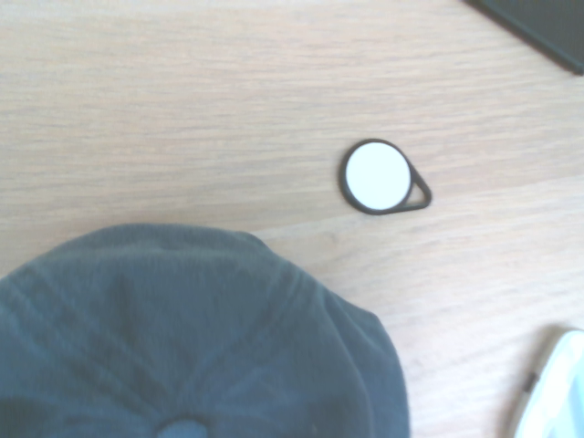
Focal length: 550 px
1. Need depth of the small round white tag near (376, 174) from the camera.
0.246 meters.
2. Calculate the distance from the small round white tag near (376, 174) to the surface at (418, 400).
0.100 meters.
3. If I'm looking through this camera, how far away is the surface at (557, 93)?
0.276 meters.
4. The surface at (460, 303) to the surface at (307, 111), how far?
0.111 meters.
